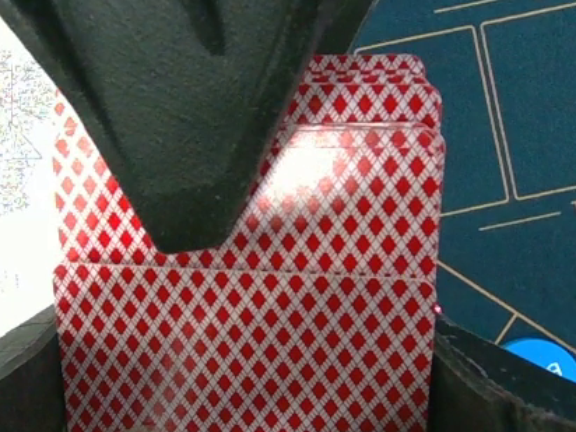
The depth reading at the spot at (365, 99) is 9 centimetres.
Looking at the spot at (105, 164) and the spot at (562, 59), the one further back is the spot at (562, 59).
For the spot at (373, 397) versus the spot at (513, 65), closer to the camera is the spot at (373, 397).
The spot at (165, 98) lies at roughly 8 centimetres from the camera.
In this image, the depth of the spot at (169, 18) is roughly 7 centimetres.
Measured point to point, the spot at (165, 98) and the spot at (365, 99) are 3 centimetres apart.
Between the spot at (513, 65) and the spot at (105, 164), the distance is 27 centimetres.
